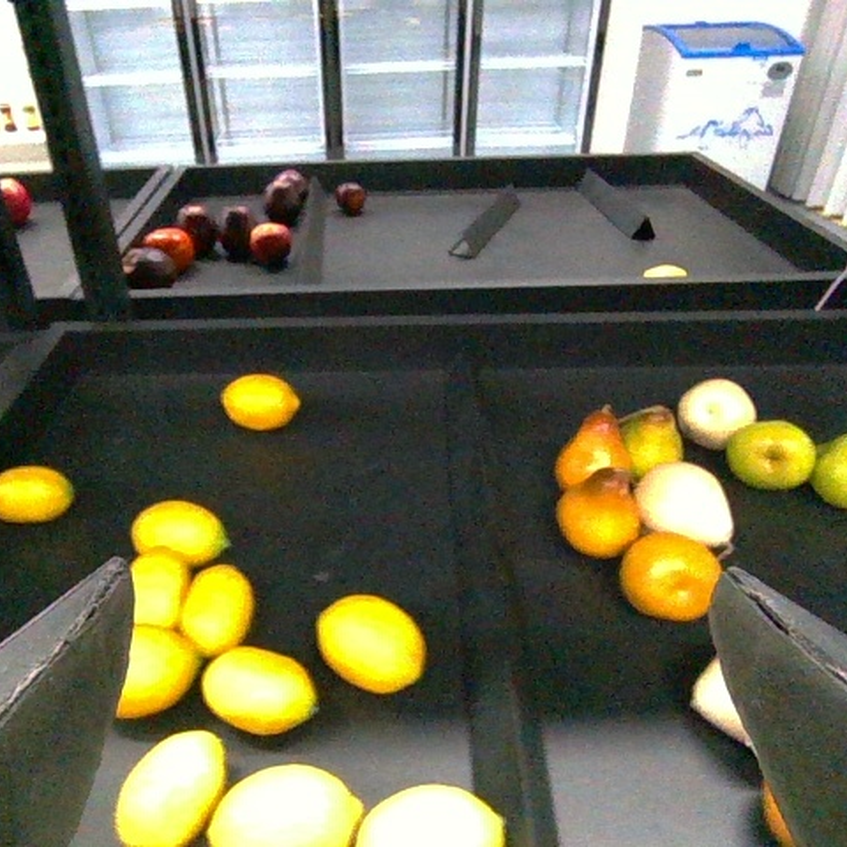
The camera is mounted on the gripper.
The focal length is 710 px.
How wide is the lemon at (371, 643) from the gripper's point of view? Roughly is fine. Approximately 80 mm
